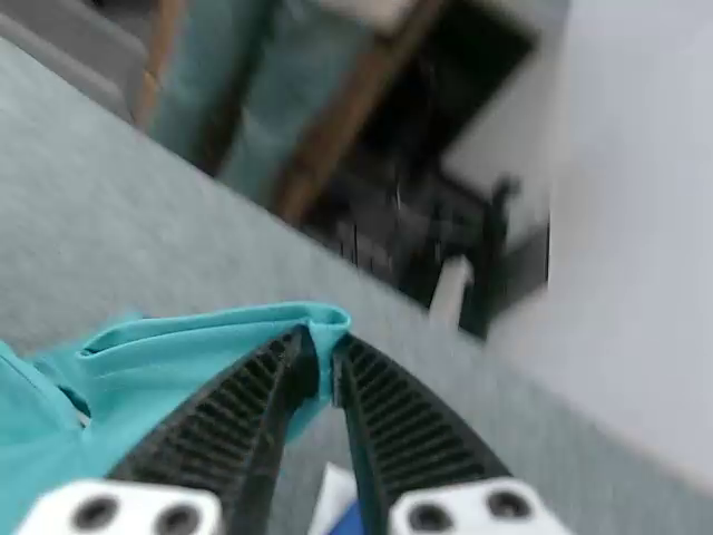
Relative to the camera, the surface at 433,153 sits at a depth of 190.8 centimeters.
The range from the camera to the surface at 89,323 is 38.6 centimeters.
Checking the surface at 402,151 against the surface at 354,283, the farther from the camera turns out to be the surface at 402,151.
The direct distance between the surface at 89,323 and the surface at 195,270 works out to 9.6 centimeters.
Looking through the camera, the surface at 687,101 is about 111.5 centimeters away.
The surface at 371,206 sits 173.2 centimeters from the camera.
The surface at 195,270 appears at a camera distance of 45.0 centimeters.
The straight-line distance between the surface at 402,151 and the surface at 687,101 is 93.8 centimeters.
